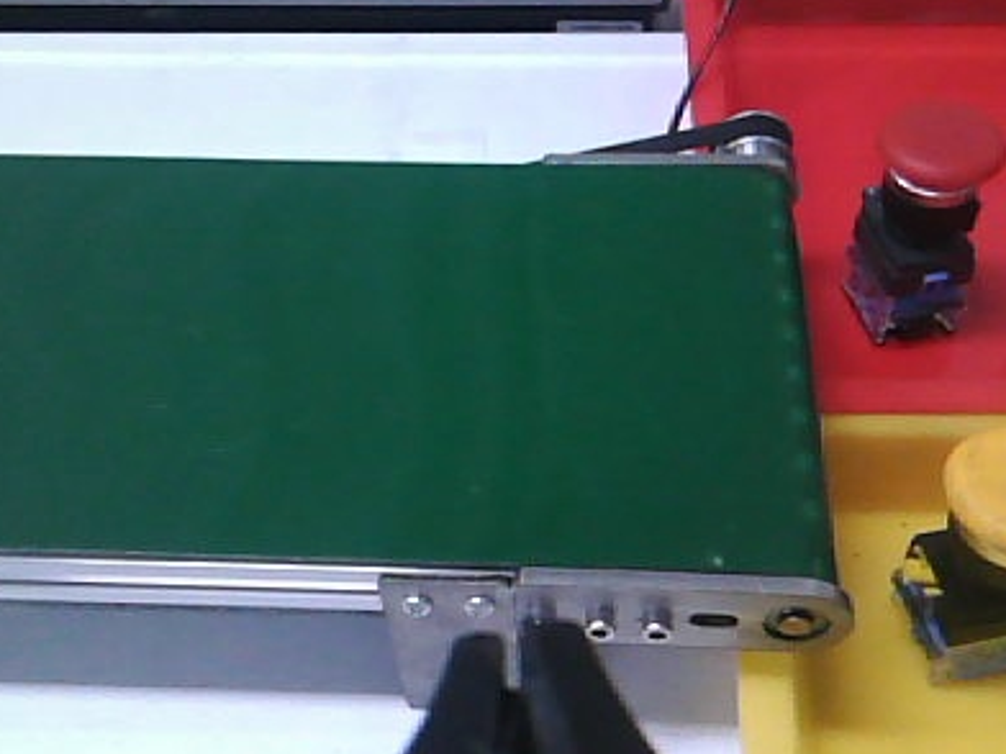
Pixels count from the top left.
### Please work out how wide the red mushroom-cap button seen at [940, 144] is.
~3.6 centimetres

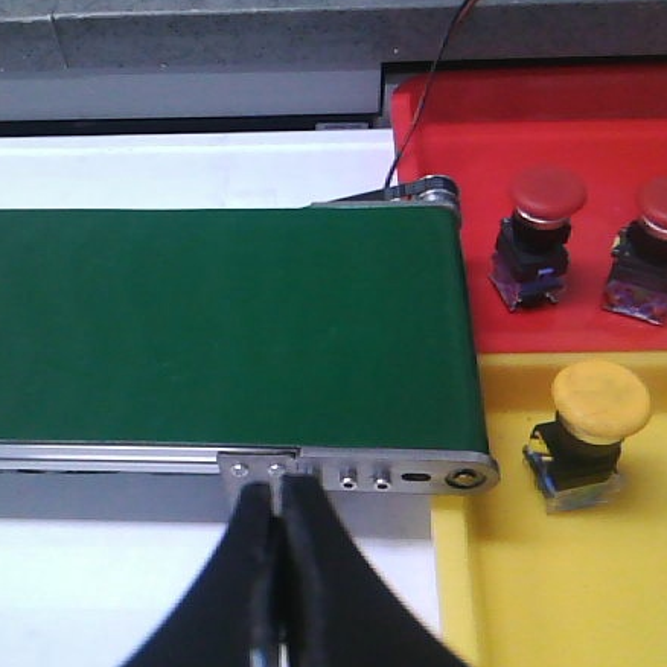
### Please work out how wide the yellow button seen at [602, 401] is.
~3.7 centimetres

